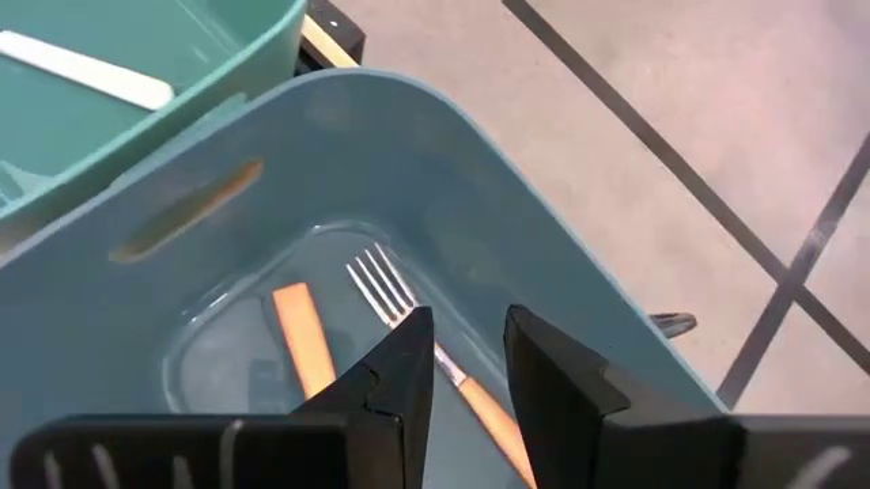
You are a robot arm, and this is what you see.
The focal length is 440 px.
Calculate the gripper-frame translation, excluding approach, that aligns the gripper with the teal bin located at x=351, y=165. Measure in metres.
Answer: 0.047m left / 0.021m up
In its own camera frame, must the tool tip rise or drop to point straight at the fork?
Answer: down
How far must you still advance to be level with the teal bin located at x=351, y=165 (metres)?
Answer: 0.104m
Estimate the distance between the camera and the fork. Measure in metres.
Answer: 0.246m
What lateral offset separates the fork from the gripper's fingertips (metres)?
Answer: 0.030m right
Lateral shift needed to align the end effector with the orange handle located at x=294, y=303 (metres)?
Answer: 0.083m left
